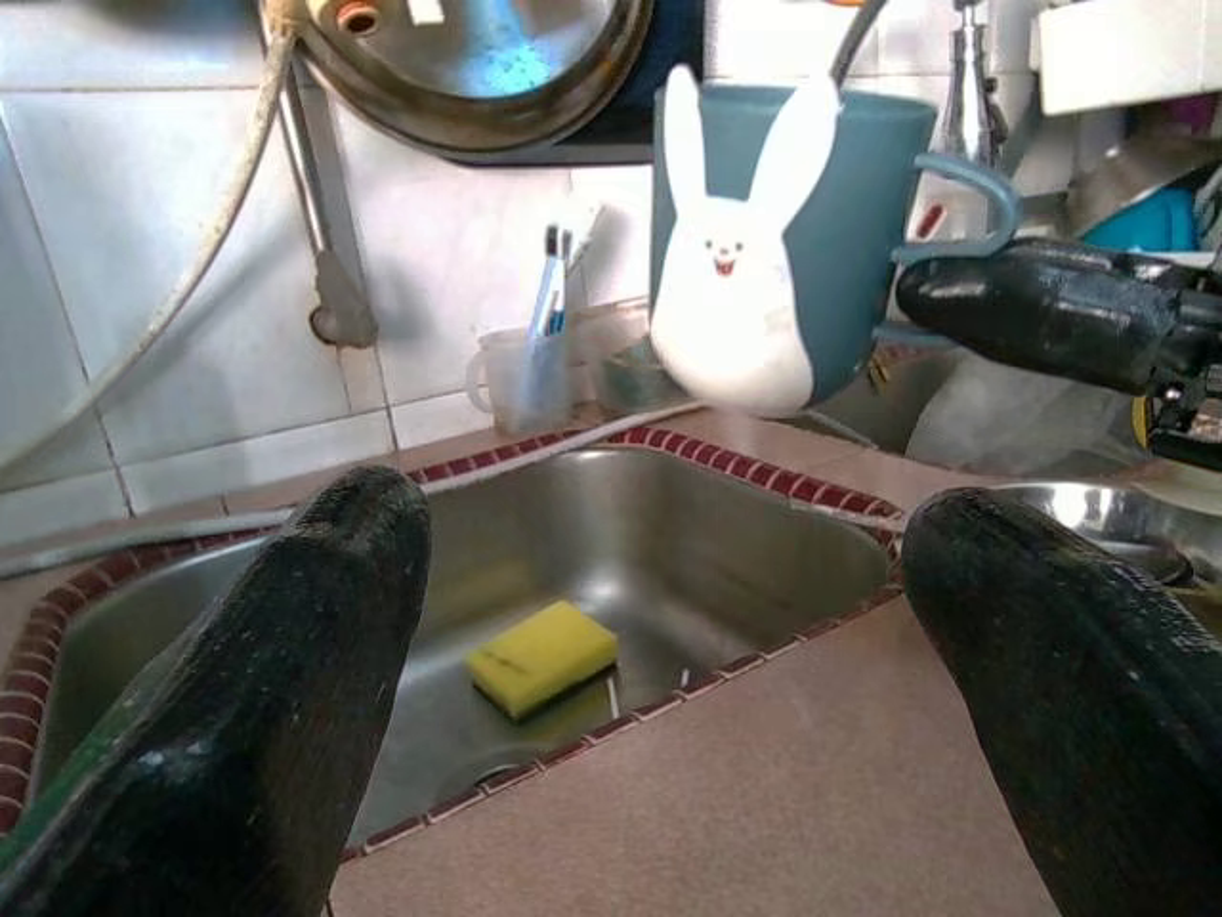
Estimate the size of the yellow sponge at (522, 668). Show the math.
Physical size: about 9.6 cm
Opposite edges: (483, 692), (596, 625)
Size in pixels = sqrt((596 - 483)^2 + (692 - 625)^2) = 131 px
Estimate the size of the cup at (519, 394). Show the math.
Physical size: about 8.5 cm
Opposite edges: (519, 329), (519, 434)
Size in pixels = 434 - 329 = 105 px
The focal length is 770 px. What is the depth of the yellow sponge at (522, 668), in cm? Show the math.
Distance = focal length * physical size / size in pixels = 770 * 9.6 / 131 = 56.4 cm
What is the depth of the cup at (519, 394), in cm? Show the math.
Distance = focal length * physical size / size in pixels = 770 * 8.5 / 105 = 62.3 cm
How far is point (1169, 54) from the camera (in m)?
0.679
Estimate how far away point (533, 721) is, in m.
0.530
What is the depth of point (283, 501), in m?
0.545
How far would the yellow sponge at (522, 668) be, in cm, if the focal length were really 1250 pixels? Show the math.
Distance = focal length * physical size / size in pixels = 1250 * 9.6 / 131 = 91.6 cm
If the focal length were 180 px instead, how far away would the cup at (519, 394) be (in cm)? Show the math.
Distance = focal length * physical size / size in pixels = 180 * 8.5 / 105 = 14.6 cm
